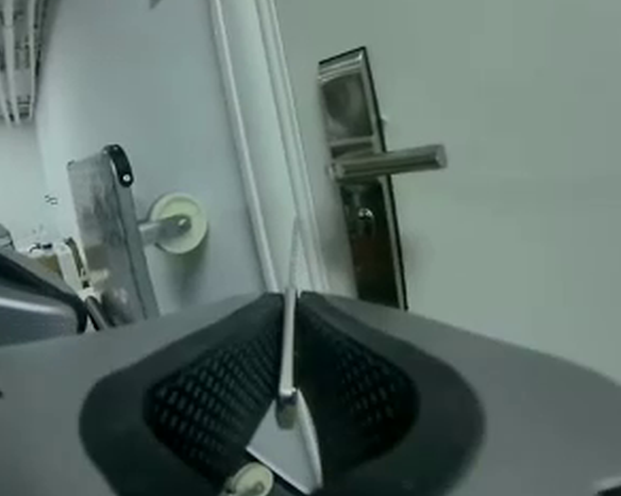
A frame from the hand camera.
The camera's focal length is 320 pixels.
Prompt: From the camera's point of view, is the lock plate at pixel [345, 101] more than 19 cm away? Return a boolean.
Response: true

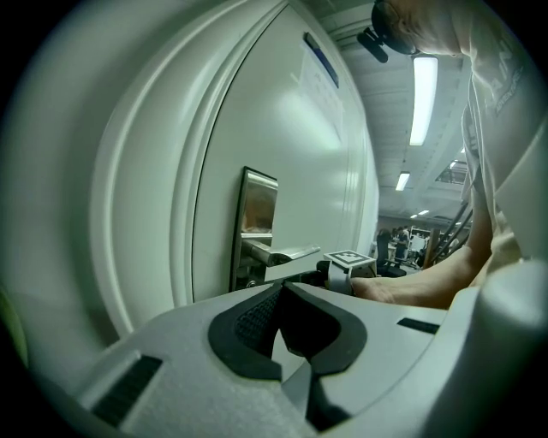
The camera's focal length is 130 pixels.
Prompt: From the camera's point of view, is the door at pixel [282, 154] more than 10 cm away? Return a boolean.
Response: true

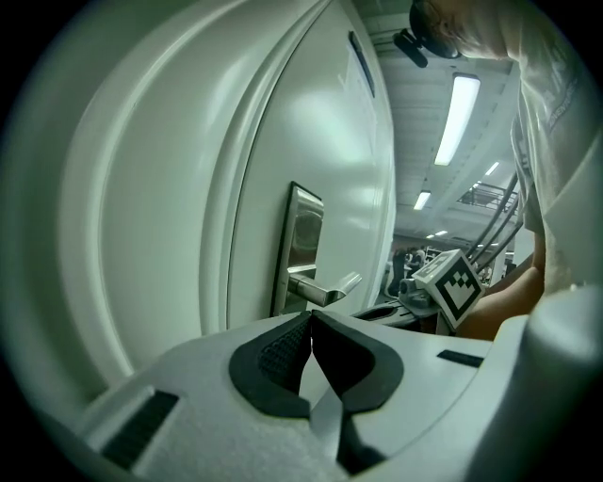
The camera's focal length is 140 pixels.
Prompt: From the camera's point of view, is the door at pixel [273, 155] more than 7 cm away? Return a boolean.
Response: true

